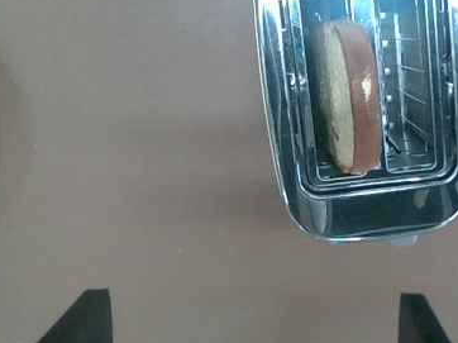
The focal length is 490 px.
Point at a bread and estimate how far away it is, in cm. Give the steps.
Pixel: (344, 55)
Endpoints: (340, 20), (357, 172)
Apparent span = √((357 − 340)² + (172 − 20)²) = 153 px
True span ≈ 10.1 cm
Depth = focal length × true span ÷ apparent span = 490 × 10.1 ÷ 153 = 32.3 cm
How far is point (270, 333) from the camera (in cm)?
59.0
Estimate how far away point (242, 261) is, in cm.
57.4
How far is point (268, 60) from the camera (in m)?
0.355
